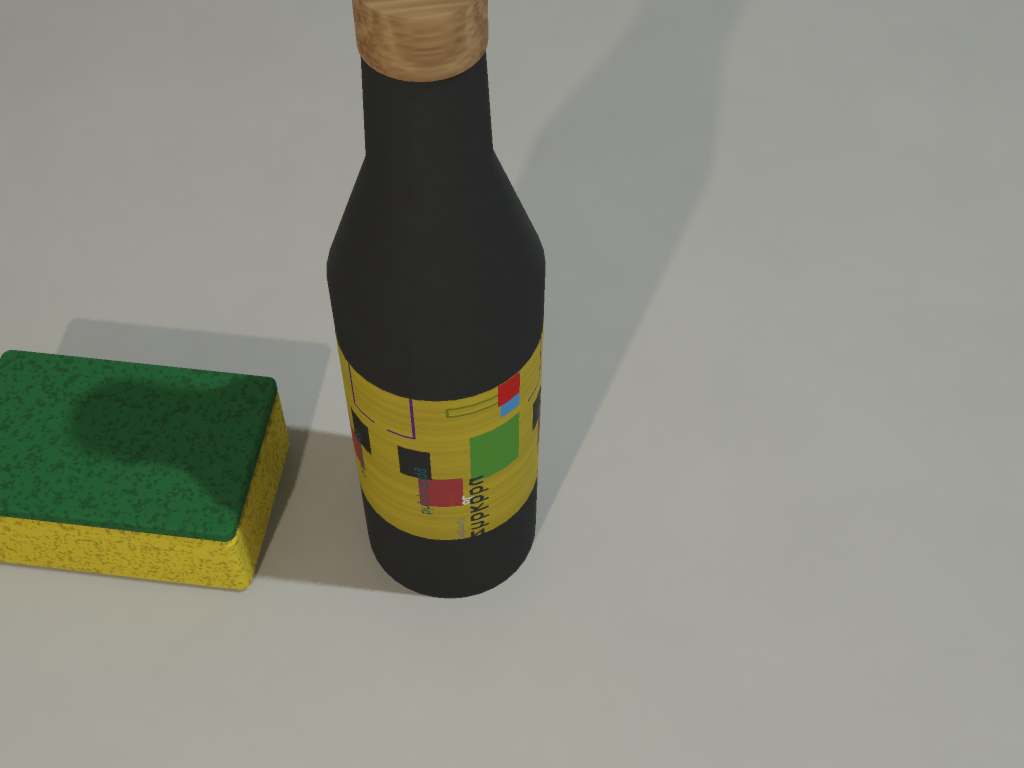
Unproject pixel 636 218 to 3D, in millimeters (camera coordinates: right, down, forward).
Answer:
(53, -71, 561)

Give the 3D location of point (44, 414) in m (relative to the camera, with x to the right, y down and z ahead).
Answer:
(-0.160, 0.010, 0.449)

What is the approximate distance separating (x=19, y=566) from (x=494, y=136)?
274 millimetres

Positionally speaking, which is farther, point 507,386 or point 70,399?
point 70,399

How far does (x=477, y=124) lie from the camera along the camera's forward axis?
1.011ft

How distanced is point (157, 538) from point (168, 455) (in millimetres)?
28

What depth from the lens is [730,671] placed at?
436mm

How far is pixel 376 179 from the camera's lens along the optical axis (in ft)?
1.053

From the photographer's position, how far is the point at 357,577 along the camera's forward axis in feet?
1.498

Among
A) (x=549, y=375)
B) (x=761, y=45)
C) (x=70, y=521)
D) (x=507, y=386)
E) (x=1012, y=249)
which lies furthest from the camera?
(x=761, y=45)

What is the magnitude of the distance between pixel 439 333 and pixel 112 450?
157mm

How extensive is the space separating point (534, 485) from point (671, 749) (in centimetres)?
9.5

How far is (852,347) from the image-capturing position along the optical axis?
519 millimetres

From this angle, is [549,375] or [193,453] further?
[549,375]

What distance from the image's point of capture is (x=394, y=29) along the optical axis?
279 millimetres

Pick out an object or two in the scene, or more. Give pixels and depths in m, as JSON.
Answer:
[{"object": "bottle", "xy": [438, 308], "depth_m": 0.335}]

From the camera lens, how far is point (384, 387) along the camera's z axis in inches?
14.21

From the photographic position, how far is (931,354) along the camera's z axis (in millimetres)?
517
